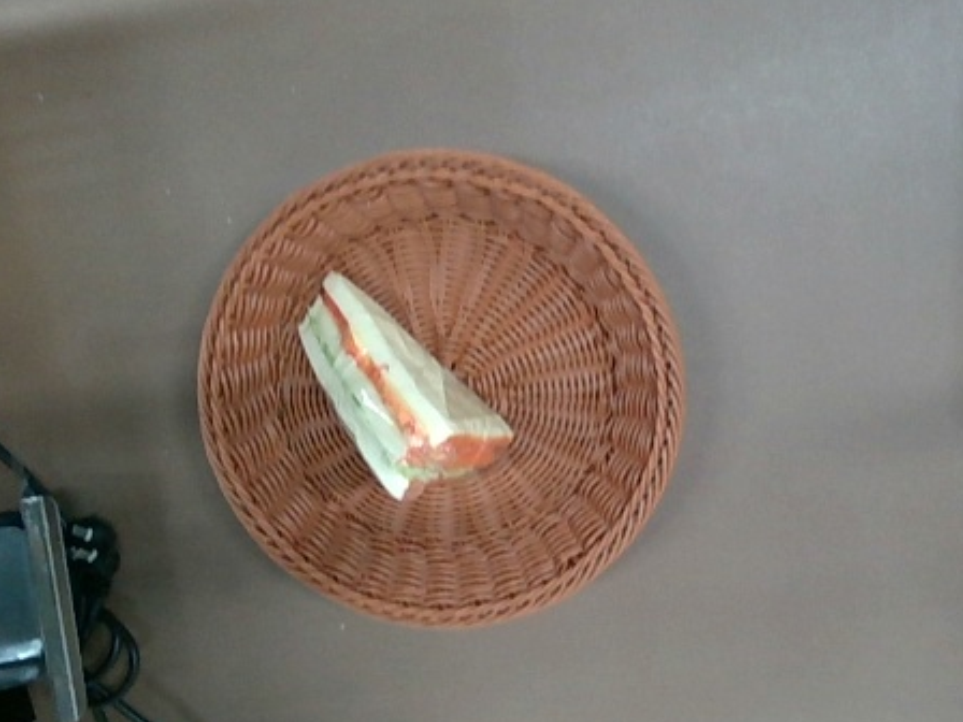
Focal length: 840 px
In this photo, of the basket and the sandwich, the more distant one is the basket.
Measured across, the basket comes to eleven inches.
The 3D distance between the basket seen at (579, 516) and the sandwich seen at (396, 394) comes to six inches.
